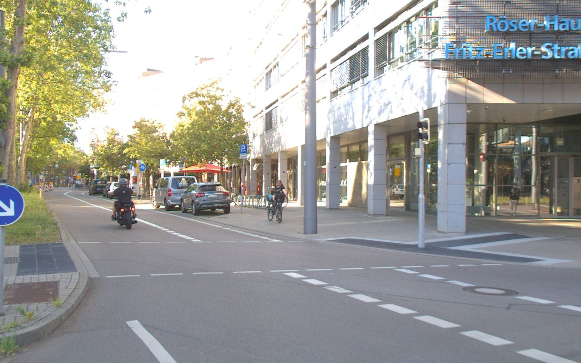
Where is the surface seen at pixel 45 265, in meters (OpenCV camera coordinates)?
(-3.44, 1.12, 7.52)

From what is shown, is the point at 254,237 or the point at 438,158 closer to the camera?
the point at 254,237

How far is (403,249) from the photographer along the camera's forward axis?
1164 centimetres

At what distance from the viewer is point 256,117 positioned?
50401 mm

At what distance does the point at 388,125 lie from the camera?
26283mm

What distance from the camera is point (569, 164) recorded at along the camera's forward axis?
22.3m

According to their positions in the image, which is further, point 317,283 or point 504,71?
point 504,71

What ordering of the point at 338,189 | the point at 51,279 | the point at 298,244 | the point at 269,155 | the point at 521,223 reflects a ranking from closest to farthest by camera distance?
the point at 51,279 < the point at 298,244 < the point at 521,223 < the point at 338,189 < the point at 269,155

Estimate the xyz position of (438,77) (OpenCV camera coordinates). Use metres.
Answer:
(4.78, -3.19, 17.37)

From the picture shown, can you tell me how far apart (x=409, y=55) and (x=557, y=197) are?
11339 mm

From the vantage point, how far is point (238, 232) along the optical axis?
568 inches

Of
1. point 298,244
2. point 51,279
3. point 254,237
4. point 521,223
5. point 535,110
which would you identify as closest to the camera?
point 51,279

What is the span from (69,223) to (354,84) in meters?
14.3

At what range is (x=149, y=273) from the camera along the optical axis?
25.0 feet

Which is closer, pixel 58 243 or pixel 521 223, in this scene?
pixel 58 243

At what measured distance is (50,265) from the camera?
7737mm

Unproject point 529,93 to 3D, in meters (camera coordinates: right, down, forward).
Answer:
(7.41, -2.60, 16.73)

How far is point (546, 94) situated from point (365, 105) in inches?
324

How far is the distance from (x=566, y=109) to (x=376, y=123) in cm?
768

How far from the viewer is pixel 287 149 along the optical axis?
46.8 metres

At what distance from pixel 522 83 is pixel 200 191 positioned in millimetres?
14890

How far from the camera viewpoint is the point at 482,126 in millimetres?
23901

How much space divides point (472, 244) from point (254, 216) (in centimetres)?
956
